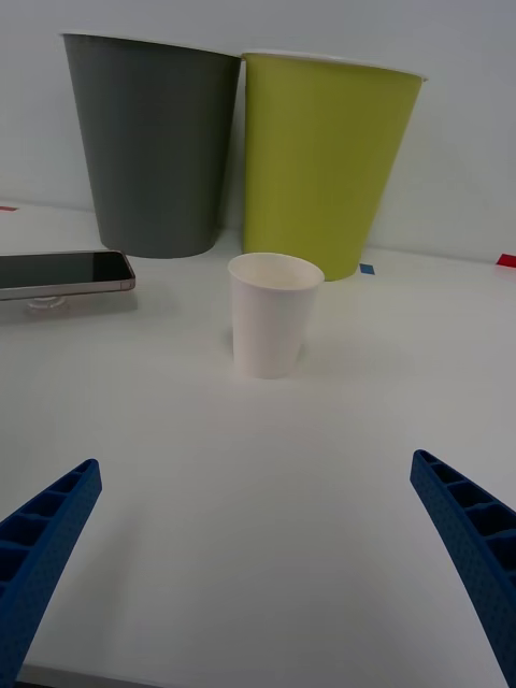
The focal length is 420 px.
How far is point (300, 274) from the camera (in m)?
0.34
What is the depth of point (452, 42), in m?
0.51
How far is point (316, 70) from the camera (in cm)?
39.0
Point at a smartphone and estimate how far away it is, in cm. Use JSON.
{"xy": [59, 271], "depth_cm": 37.8}
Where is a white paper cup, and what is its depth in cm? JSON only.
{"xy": [274, 314], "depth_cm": 29.5}
